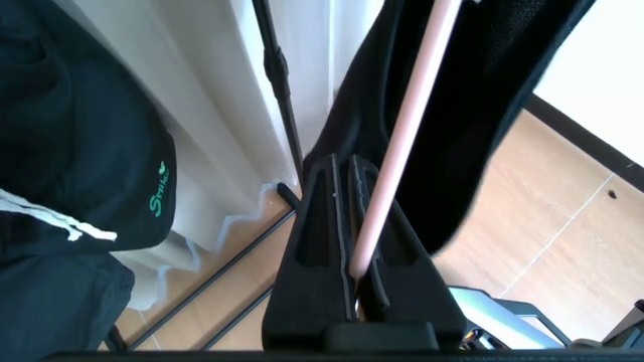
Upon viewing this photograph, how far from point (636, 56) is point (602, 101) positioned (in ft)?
0.61

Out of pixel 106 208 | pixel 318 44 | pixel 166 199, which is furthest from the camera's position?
pixel 318 44

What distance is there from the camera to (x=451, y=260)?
3.816ft

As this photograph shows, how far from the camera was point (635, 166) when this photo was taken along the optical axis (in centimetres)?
117.8

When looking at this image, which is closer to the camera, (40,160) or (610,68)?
(40,160)

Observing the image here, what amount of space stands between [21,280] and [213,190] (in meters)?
0.61

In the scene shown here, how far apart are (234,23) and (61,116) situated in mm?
322

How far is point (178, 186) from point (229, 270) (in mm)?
475

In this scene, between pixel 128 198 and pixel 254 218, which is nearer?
pixel 128 198

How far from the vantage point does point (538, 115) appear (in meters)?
1.37

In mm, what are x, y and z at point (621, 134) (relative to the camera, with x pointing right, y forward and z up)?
(1094, 1156, 171)

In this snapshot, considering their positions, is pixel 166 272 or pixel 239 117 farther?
pixel 166 272

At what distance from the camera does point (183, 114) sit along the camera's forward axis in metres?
0.64

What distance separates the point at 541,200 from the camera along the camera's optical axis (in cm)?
123.8

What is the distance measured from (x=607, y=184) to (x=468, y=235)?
0.60 metres

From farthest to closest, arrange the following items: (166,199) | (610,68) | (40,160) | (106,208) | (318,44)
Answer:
(610,68), (318,44), (166,199), (106,208), (40,160)

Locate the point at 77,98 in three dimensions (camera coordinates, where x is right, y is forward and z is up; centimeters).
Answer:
(-28.2, 37.9, 9.8)

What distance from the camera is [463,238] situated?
119.4cm

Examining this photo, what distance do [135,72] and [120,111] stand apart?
8.5 centimetres

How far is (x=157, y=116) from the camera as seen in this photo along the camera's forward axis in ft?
1.82

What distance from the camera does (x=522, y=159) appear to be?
1324 mm

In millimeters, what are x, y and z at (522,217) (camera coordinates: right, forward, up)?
(773, 1214, -137)

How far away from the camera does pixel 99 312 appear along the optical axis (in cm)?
46.1
